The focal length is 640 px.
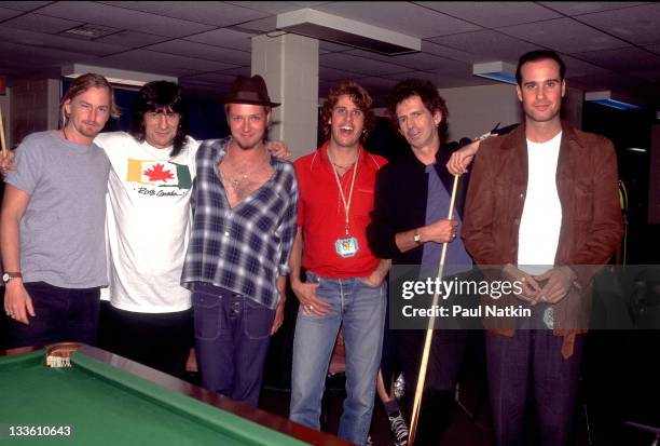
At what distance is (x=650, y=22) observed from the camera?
5465 mm

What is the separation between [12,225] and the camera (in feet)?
7.98

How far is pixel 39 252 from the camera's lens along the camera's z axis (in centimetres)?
248

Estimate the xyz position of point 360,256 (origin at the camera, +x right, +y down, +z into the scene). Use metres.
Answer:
(0.13, 0.14, 2.62)

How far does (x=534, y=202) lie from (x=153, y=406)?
1345mm

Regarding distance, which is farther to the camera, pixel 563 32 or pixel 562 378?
pixel 563 32

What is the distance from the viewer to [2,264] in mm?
2428

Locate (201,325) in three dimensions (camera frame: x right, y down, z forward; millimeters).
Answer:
(-507, 403, 2525)

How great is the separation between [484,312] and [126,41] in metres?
5.76

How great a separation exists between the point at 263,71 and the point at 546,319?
4.89 m

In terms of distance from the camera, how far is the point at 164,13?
18.1 feet

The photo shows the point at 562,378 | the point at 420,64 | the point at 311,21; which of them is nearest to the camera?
the point at 562,378

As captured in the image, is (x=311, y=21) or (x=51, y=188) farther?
(x=311, y=21)

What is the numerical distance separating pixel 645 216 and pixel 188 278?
350 inches

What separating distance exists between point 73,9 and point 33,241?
3.71 m

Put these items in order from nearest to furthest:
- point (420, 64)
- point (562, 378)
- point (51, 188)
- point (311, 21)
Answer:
point (562, 378) < point (51, 188) < point (311, 21) < point (420, 64)

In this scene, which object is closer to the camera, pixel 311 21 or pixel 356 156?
pixel 356 156

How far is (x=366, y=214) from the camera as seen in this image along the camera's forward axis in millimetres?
2662

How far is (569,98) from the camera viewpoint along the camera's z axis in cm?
937

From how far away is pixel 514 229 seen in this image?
7.01ft

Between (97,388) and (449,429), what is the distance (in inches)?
102

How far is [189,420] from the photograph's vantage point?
1548 millimetres

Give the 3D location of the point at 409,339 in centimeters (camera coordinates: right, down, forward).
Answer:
(31, 46, 252)
